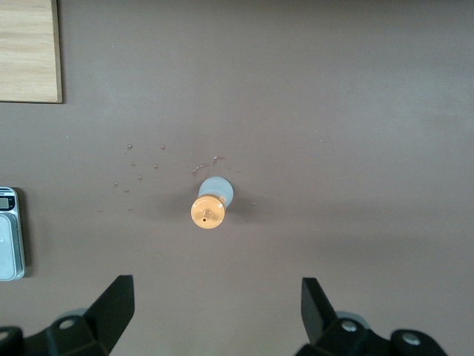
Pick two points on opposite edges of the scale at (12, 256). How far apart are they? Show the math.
Physical size ≈ 19.4 cm
Opposite edges: (12, 189), (12, 279)
Size in the image = 279 − 189 = 90 px
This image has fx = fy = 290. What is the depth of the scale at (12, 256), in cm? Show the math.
Distance from the camera = focal length × physical size / size in the image = 290 × 19.4 / 90 = 62.5 cm
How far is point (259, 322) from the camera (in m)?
0.654
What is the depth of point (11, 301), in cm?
65.2
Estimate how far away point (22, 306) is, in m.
0.654
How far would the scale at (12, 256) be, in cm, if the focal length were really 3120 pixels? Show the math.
Distance from the camera = focal length × physical size / size in the image = 3120 × 19.4 / 90 = 672.5 cm
